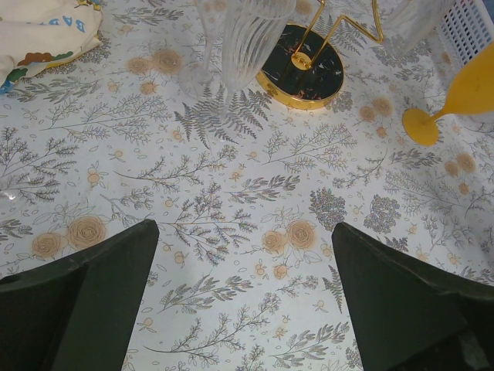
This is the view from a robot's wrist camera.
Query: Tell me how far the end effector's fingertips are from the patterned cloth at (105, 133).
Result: about 30.4 centimetres
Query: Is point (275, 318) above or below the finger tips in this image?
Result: below
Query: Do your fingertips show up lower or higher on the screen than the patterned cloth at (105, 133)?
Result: lower
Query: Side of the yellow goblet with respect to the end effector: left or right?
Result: right
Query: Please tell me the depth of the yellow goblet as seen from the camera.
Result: about 41.1 centimetres
